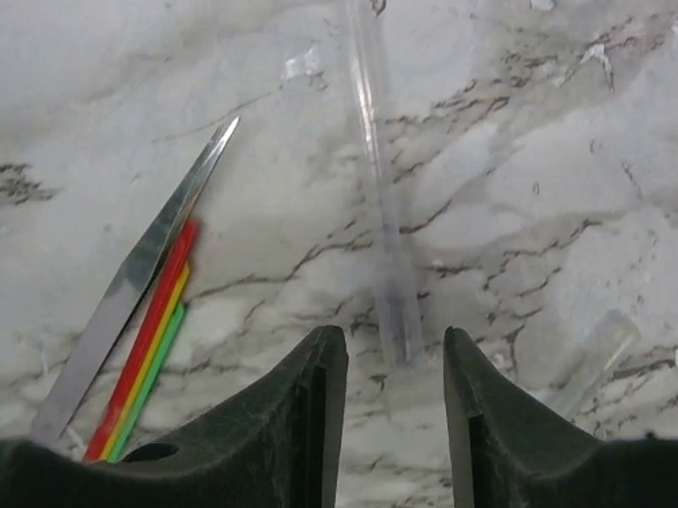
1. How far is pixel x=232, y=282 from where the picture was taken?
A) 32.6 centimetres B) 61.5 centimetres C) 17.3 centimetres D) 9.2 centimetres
C) 17.3 centimetres
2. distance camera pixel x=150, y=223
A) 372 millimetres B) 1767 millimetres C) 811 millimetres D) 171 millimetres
D) 171 millimetres
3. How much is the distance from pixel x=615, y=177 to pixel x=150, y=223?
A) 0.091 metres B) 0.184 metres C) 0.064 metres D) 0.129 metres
D) 0.129 metres
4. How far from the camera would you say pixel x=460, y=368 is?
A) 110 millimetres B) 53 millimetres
A) 110 millimetres
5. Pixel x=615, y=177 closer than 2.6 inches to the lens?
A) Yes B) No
B) No
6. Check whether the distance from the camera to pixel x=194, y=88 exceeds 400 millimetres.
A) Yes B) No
B) No
